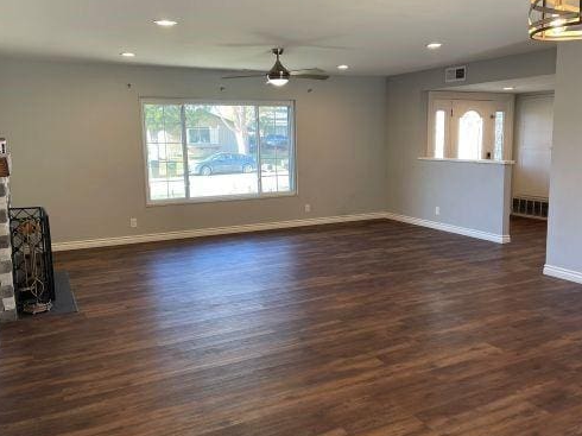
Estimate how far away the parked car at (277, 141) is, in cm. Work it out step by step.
Endpoints: (263, 141), (289, 142)
Actual size ≈ 39.4 cm
Size in the image = √((289 − 263)² + (142 − 141)²) = 26 px
Focal length ≈ 520 px
Distance = focal length × actual size / size in the image = 520 × 39.4 / 26 = 788.0 cm
